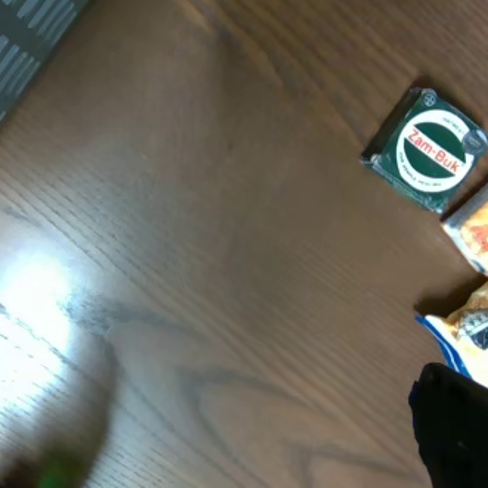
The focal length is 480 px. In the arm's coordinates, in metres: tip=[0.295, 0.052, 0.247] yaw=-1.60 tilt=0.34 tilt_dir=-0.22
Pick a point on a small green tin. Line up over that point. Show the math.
Small green tin: pixel (428, 148)
Spot straight below the gripper: (151, 226)
Gap right in the picture ≈ 0.187 m
Gap up in the picture ≈ 0.057 m
Picture right, in the arm's axes = (cos(yaw), sin(yaw)) = (cos(-1.60), sin(-1.60)) = (-0.029, -1.000)
Picture up, in the arm's axes = (-sin(yaw), cos(yaw)) = (1.000, -0.029)
Move = gap right × picture right + gap up × picture up = 0.187 × (-0.029, -1.000) + 0.057 × (1.000, -0.029) = (0.052, -0.189) m
Goal = tip + move = (0.295, 0.052) + (0.052, -0.189) = (0.347, -0.137) m
Length of the move = √(0.052² + (-0.189)²) = 0.196 m
Lined up already (within 0.02 m)? 0.196 ≥ 0.02, so no
